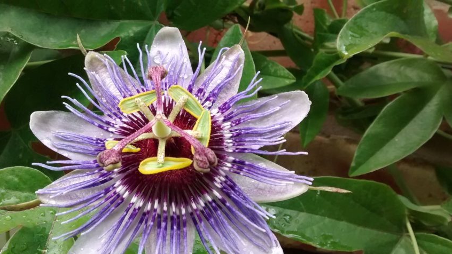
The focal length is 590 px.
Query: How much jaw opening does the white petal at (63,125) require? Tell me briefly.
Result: Looks like 1.1 cm.
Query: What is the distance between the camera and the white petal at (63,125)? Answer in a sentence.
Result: The white petal at (63,125) sits about 16.5 cm away.
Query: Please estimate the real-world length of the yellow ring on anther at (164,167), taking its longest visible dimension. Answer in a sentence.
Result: It's about 1.4 cm long.
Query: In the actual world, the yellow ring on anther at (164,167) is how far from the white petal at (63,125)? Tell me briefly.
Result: approx 3.4 cm
